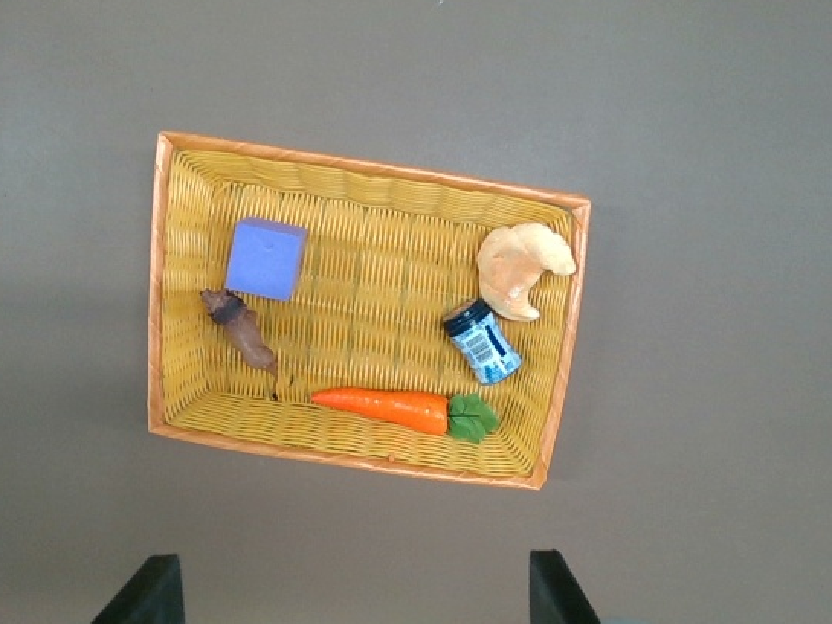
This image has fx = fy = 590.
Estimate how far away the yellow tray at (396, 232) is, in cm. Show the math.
Real span: about 39.2 cm
Opposite edges: (150, 283), (573, 347)
Span in pixels = sqrt((573 - 150)^2 + (347 - 283)^2) = 428 px
Distance from the camera = focal length * real span / span in pixels = 590 * 39.2 / 428 = 54.0 cm
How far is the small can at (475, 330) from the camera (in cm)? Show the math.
Real span: about 8.2 cm
Opposite edges: (459, 306), (506, 377)
Span in pixels = sqrt((506 - 459)^2 + (377 - 306)^2) = 85 px
Distance from the camera = focal length * real span / span in pixels = 590 * 8.2 / 85 = 56.9 cm
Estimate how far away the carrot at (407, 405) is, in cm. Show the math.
Real span: about 17.6 cm
Opposite edges: (327, 390), (498, 423)
Span in pixels = sqrt((498 - 327)^2 + (423 - 390)^2) = 174 px
Distance from the camera = focal length * real span / span in pixels = 590 * 17.6 / 174 = 59.7 cm
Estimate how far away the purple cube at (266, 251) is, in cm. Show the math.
Real span: about 6.8 cm
Opposite edges: (258, 295), (272, 222)
Span in pixels = sqrt((272 - 258)^2 + (295 - 222)^2) = 74 px
Distance from the camera = focal length * real span / span in pixels = 590 * 6.8 / 74 = 54.2 cm
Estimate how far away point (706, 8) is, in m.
0.552
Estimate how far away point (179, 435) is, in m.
0.562
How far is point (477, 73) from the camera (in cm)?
56.2
